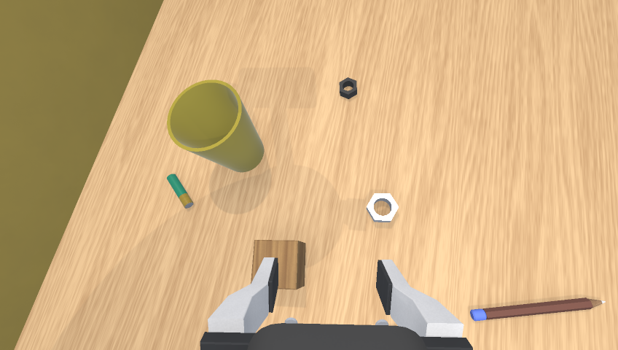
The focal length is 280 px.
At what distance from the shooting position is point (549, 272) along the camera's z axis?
0.24m

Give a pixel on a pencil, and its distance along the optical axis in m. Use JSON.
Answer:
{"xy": [534, 308], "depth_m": 0.227}

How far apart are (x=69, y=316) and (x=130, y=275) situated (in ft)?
0.26

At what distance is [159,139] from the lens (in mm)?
348

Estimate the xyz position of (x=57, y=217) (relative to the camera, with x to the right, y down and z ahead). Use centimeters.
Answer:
(-42.0, 7.1, 47.0)

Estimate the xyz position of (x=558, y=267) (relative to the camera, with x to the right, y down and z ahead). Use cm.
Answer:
(21.3, 7.9, 24.0)

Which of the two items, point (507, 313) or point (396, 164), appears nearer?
point (507, 313)

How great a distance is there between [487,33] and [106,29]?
59.9 centimetres

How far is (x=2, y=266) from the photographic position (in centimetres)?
40.7

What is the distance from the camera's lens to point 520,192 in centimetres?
26.2

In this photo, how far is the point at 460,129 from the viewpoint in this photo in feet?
0.95

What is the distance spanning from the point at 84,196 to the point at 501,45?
1.686 feet

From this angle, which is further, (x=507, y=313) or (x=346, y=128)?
(x=346, y=128)

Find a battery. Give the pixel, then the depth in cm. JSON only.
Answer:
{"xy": [180, 191], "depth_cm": 31.1}

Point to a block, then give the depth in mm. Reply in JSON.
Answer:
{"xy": [287, 261], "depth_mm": 240}

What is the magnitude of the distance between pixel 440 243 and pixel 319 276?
117 millimetres

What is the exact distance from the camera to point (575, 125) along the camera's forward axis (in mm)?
271

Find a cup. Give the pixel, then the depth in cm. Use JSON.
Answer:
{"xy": [213, 122], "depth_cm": 29.1}

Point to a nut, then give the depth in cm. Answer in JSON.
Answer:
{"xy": [388, 201], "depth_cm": 26.9}

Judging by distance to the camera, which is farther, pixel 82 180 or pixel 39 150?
pixel 82 180

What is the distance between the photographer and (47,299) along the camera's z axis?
311 mm

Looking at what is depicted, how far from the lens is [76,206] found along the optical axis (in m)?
0.34
